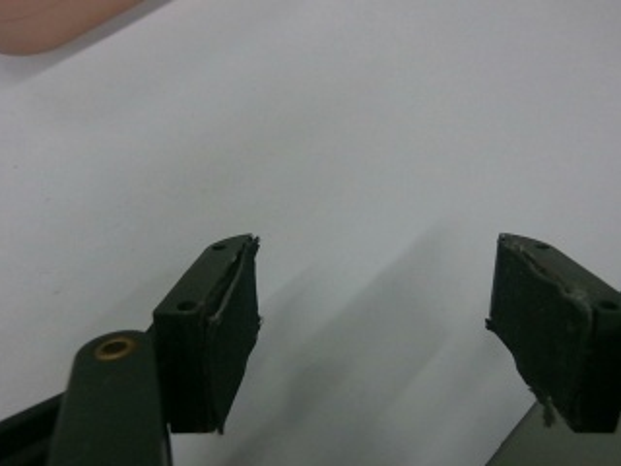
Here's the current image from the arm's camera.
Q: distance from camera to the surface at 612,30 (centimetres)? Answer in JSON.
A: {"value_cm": 17}
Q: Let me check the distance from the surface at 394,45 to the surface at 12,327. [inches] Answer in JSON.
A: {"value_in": 6}
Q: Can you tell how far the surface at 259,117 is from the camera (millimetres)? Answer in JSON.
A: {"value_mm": 146}
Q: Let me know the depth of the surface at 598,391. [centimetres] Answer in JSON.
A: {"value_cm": 6}
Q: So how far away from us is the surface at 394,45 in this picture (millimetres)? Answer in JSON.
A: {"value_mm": 161}
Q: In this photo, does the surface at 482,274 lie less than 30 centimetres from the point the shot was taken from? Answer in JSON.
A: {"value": true}
